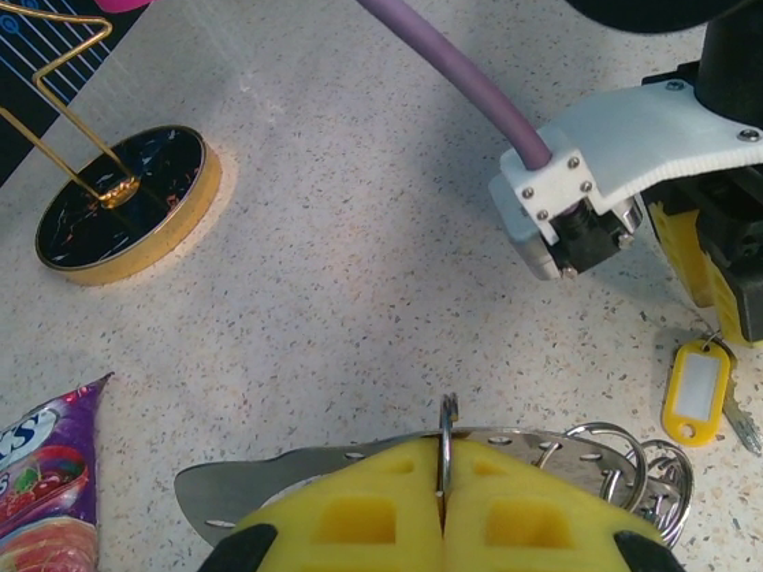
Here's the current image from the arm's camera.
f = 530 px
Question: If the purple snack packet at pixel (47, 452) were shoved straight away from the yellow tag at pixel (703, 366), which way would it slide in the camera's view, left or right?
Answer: left

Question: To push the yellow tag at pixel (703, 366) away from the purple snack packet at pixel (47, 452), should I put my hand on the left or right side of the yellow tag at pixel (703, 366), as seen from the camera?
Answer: left

